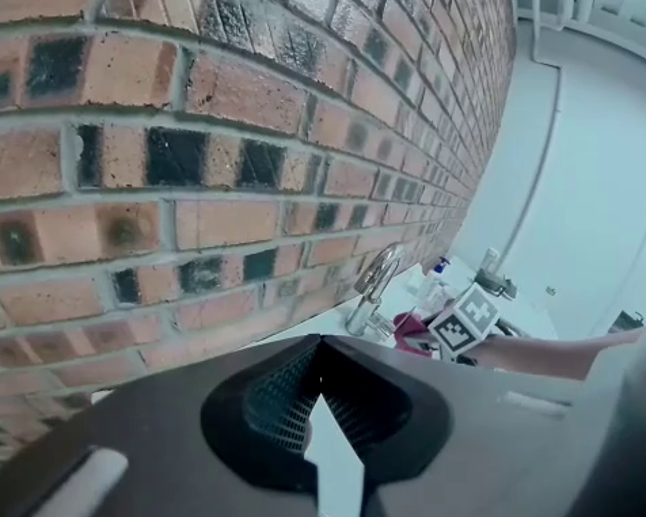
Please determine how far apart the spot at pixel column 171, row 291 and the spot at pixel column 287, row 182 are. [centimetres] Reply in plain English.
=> The spot at pixel column 171, row 291 and the spot at pixel column 287, row 182 are 17.0cm apart.
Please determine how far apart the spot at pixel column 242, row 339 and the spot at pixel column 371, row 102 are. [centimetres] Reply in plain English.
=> The spot at pixel column 242, row 339 and the spot at pixel column 371, row 102 are 39.8cm apart.
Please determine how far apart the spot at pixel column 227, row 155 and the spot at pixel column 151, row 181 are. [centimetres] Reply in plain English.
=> The spot at pixel column 227, row 155 and the spot at pixel column 151, row 181 are 6.6cm apart.
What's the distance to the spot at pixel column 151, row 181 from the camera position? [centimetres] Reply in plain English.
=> In this image, the depth of the spot at pixel column 151, row 181 is roughly 12.2cm.
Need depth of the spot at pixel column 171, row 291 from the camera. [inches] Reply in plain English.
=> The distance from the camera to the spot at pixel column 171, row 291 is 7.2in.
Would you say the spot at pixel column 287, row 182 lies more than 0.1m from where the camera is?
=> yes
